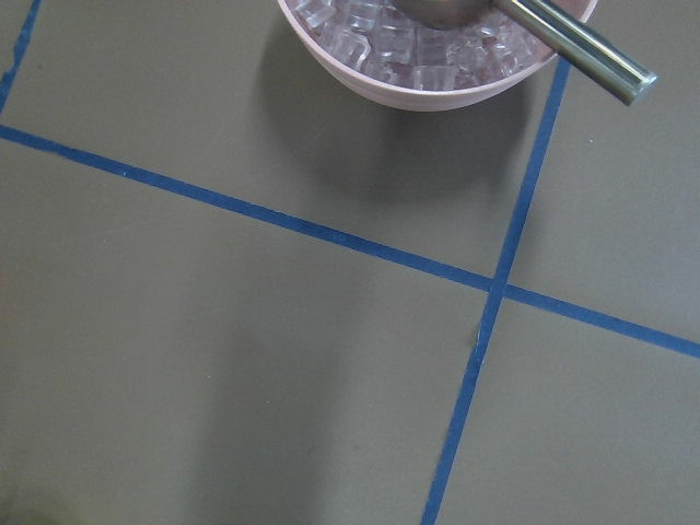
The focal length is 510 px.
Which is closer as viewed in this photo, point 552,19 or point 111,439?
point 552,19

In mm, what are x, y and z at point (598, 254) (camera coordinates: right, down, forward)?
(181, -5, 369)

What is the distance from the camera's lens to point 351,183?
37.7 centimetres

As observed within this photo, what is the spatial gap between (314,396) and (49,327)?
0.20 metres

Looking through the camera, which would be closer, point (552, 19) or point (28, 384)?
point (552, 19)

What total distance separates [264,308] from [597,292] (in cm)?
24.3

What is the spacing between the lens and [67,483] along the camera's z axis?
0.36m

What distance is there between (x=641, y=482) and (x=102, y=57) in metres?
0.51

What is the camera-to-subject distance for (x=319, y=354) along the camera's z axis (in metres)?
0.37

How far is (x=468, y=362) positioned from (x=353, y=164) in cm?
16.8

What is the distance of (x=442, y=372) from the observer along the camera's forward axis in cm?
36.4

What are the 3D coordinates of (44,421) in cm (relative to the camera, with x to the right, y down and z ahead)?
(-22.2, 11.6, 36.5)

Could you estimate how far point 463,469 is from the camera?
0.36 metres

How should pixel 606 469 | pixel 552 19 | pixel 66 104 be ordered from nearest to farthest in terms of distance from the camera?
pixel 552 19 < pixel 606 469 < pixel 66 104

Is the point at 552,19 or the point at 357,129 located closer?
the point at 552,19

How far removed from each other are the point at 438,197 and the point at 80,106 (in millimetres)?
280

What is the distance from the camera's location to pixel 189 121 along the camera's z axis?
0.38 meters

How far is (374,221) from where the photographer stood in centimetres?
37.4

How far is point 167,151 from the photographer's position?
1.250ft

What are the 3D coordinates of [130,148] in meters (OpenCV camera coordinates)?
(-0.167, -0.085, 0.382)

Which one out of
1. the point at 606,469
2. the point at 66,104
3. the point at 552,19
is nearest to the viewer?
the point at 552,19

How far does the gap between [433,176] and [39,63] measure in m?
0.32

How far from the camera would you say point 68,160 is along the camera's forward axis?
0.38 metres
